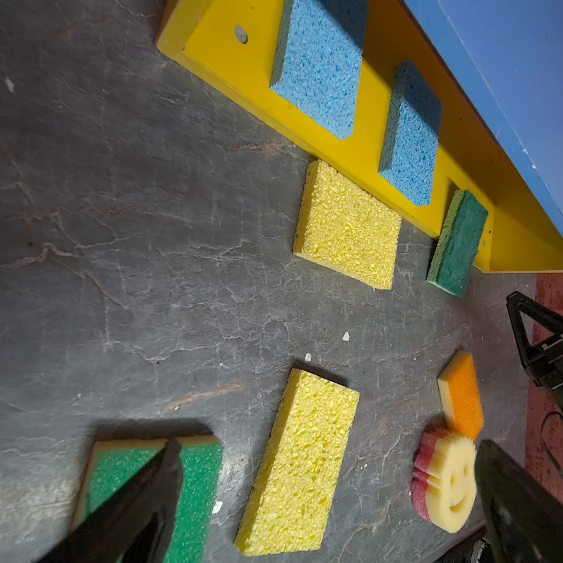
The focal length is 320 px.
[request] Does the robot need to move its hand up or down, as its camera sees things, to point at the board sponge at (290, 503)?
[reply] down
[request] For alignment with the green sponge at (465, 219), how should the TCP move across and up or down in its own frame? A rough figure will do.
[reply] right by 18 cm / down by 3 cm
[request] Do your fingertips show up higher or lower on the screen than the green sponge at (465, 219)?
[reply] lower
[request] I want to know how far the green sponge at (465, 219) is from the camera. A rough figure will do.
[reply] 41 cm
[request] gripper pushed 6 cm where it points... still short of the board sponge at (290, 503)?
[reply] yes
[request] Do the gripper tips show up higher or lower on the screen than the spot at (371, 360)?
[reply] lower
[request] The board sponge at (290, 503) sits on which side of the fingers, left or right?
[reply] left
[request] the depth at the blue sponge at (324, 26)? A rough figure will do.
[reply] 25 cm
